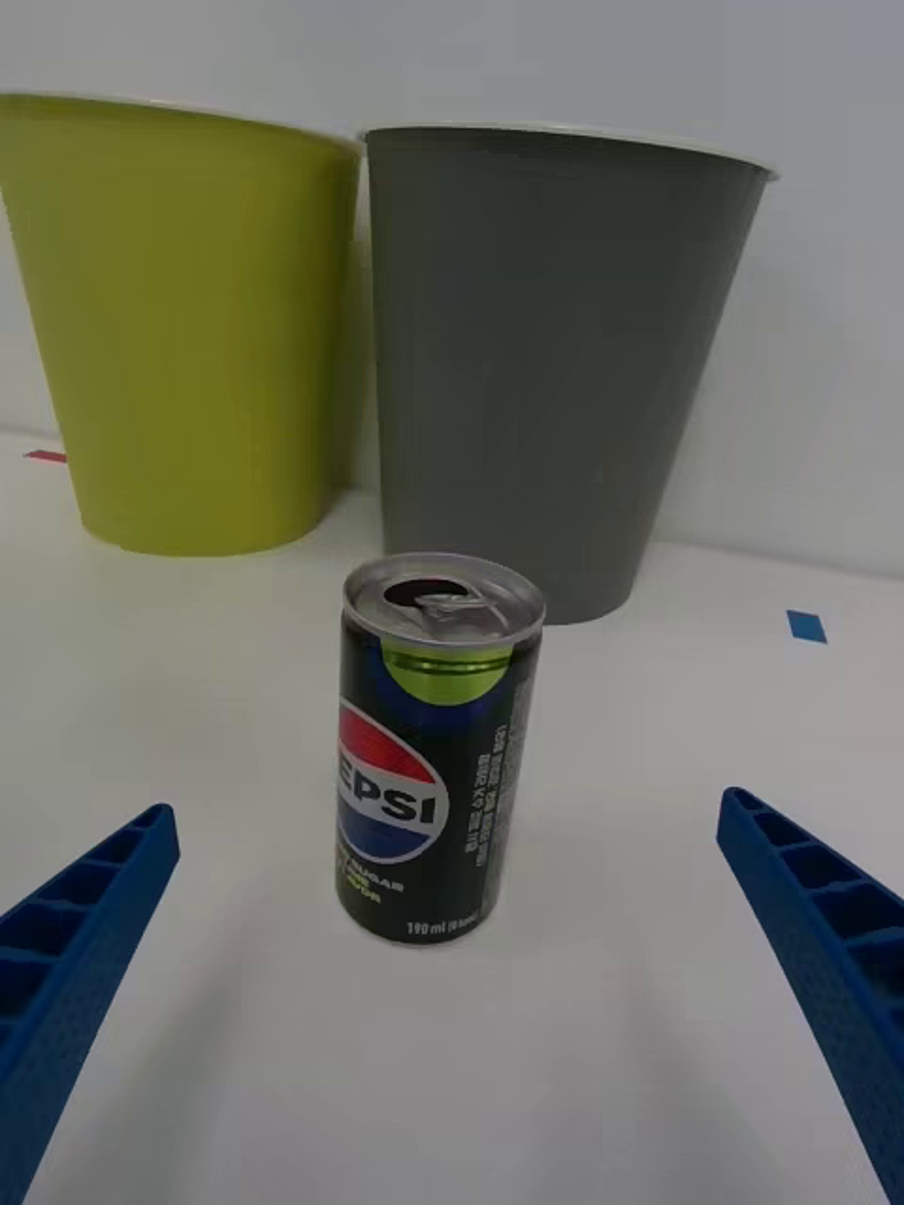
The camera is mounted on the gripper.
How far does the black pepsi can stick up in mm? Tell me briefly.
It stands 102 millimetres high.

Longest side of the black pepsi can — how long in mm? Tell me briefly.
Maybe 113 millimetres.

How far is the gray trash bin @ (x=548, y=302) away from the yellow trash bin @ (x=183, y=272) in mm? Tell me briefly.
Around 183 millimetres, point to point.

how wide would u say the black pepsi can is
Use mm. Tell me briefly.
roughly 48 millimetres

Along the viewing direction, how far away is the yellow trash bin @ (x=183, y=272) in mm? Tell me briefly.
Looks like 361 millimetres.

